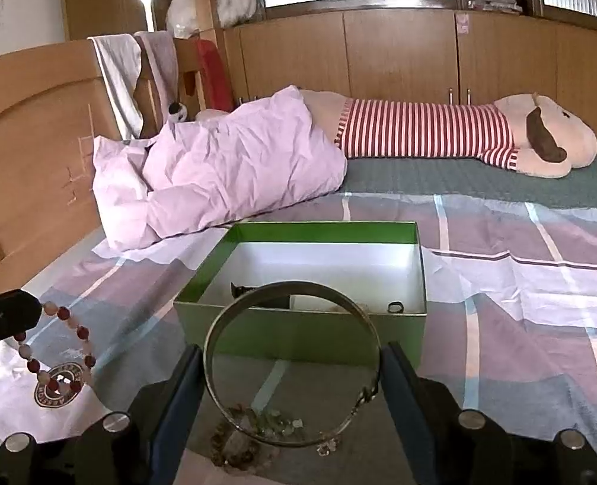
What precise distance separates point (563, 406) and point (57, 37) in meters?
2.557

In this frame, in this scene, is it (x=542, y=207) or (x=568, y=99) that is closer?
(x=542, y=207)

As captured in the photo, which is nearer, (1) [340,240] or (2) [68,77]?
(1) [340,240]

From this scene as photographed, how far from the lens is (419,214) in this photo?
0.673 metres

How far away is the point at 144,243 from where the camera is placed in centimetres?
66.7

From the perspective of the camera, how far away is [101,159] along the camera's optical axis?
2.309ft

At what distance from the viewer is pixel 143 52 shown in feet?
2.678

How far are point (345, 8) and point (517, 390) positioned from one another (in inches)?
49.55

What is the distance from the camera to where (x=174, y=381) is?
9.4 cm

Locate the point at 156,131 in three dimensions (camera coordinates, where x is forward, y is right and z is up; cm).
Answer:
(92.5, -39.0, 30.8)

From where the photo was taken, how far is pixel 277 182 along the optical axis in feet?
2.387

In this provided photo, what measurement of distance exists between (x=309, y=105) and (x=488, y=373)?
908 millimetres

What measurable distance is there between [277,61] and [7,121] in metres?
0.955

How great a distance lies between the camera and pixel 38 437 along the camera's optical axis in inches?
11.43

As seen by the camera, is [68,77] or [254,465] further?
[68,77]

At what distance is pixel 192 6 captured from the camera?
3.638 ft

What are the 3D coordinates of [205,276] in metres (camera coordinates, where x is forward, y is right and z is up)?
(0.462, -0.121, -0.044)

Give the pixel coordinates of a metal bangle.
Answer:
[296,364]

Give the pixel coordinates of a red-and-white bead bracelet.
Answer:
(56, 346)
